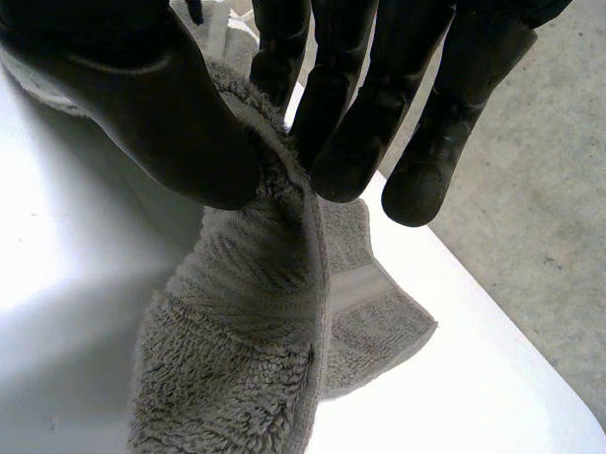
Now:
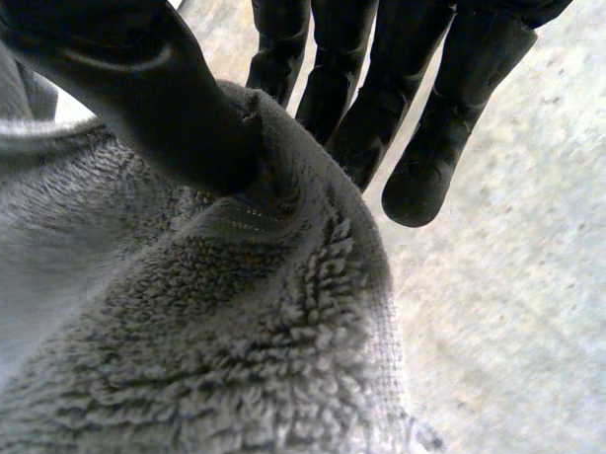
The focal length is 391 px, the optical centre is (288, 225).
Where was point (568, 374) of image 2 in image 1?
out of view
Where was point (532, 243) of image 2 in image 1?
out of view
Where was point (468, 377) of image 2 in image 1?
[563, 231]
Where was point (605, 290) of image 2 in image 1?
out of view
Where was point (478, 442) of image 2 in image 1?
[560, 299]
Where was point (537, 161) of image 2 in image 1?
out of view
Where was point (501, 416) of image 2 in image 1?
[596, 273]
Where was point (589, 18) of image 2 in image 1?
out of view
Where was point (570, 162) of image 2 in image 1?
out of view
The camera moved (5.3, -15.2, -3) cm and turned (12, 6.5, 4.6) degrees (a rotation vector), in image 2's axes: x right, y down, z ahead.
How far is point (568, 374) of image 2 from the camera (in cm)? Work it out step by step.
Match in image 1: out of view, so can't triangulate
Depth by eye ≈ 59.8 cm
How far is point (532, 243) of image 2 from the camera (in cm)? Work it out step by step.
Match in image 1: out of view, so can't triangulate
Depth by eye ≈ 61.8 cm
